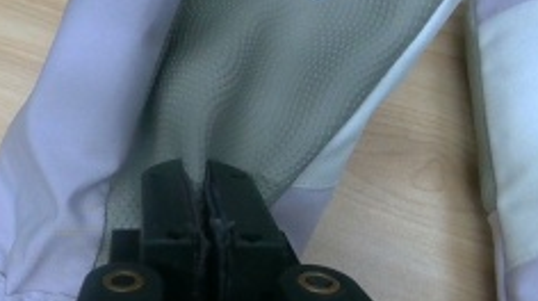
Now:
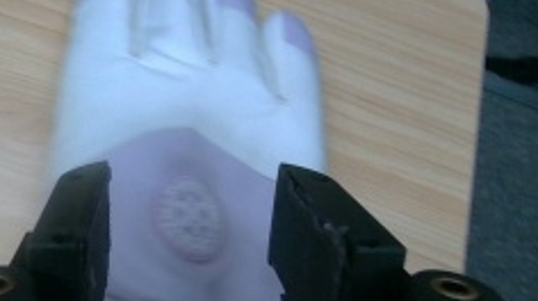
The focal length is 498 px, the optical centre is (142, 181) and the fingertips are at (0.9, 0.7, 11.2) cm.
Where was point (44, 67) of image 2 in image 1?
[422, 95]
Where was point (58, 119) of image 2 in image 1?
[505, 173]
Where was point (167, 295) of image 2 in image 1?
out of view
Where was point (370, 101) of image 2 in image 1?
out of view
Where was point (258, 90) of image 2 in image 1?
out of view
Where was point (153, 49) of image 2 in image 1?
out of view
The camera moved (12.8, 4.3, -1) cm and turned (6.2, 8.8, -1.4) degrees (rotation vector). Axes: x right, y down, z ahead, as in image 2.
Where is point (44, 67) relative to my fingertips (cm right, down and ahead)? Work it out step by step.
In image 1: (422, 95)
Lens distortion: small
With the camera's turn undone = (422, 95) rotated by (-6.2, -8.8, 1.4) degrees = (327, 159)
Shift in x = 327 - 44 = 283 px
Pixels from centre = 327 - 142 = 185 px
Depth = (focal length × move right - pixels from centre × move ahead) / shift = (498 × 12.8 - 185 × (-1)) / 283 = (6374.4 - (-185)) / 283 = 6559.4 / 283 = 23.2 cm
Right of the camera = (x - centre x) × depth / focal length = (44 - 142) × 23.2 / 498 = -4.6 cm
Down from the camera = (y - centre y) × depth / focal length = (67 - 181) × 23.2 / 498 = -5.3 cm
Offset = (right, down, depth) - fingertips = (-4.6, -5.3, 23.2) - (0.9, 0.7, 11.2) = (-5.5, -6.0, 12.0) cm
If I closed now, would that point be between the fingertips? no
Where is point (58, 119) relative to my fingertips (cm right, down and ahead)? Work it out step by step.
In image 1: (505, 173)
Lens distortion: small
With the camera's turn undone = (505, 173) rotated by (-6.2, -8.8, 1.4) degrees = (400, 233)
Shift in x = 400 - 58 = 342 px
Pixels from centre = 400 - 142 = 258 px
Depth = (focal length × move right - pixels from centre × move ahead) / shift = (498 × 12.8 - 258 × (-1)) / 342 = (6374.4 - (-258)) / 342 = 6632.4 / 342 = 19.4 cm
Right of the camera = (x - centre x) × depth / focal length = (58 - 142) × 19.4 / 498 = -3.3 cm
Down from the camera = (y - centre y) × depth / focal length = (119 - 181) × 19.4 / 498 = -2.4 cm
Offset = (right, down, depth) - fingertips = (-3.3, -2.4, 19.4) - (0.9, 0.7, 11.2) = (-4.2, -3.1, 8.2) cm
If I closed now, would that point be between the fingertips? no
